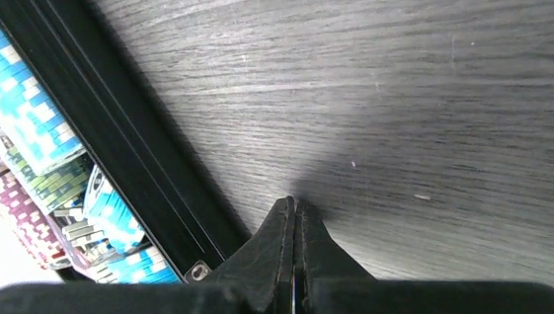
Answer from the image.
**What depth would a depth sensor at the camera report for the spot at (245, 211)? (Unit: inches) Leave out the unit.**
7

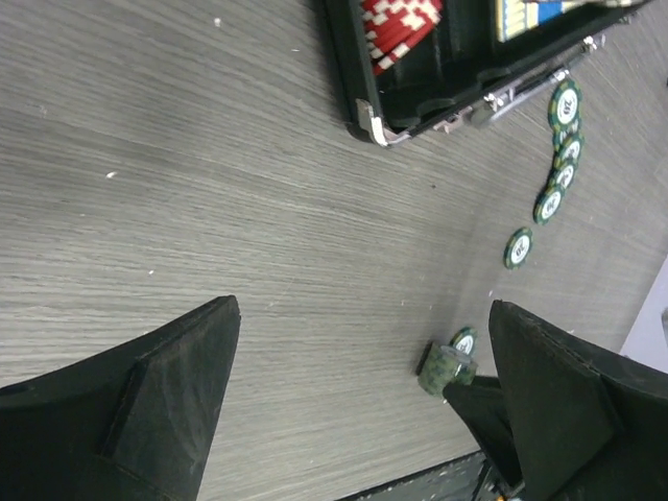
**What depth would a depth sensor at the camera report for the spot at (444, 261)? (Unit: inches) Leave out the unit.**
13

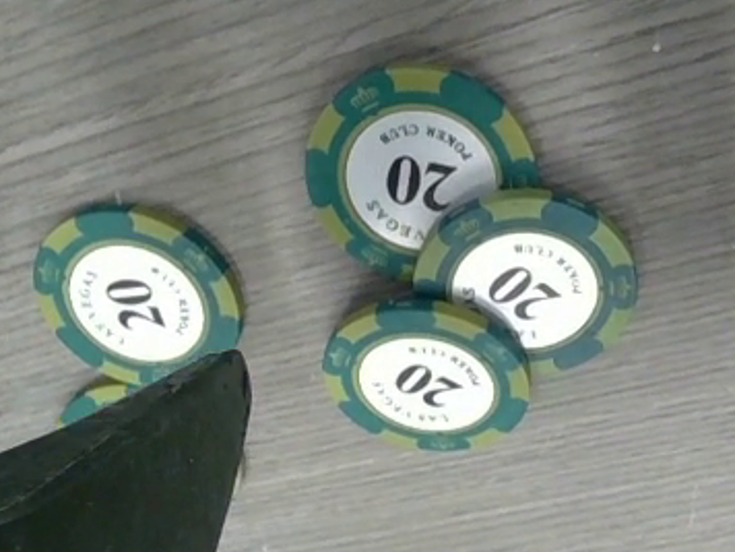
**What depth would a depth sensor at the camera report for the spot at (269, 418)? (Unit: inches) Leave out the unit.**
8

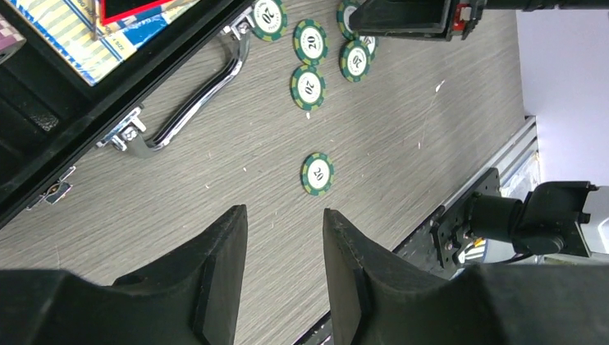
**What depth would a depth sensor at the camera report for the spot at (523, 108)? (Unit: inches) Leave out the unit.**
26

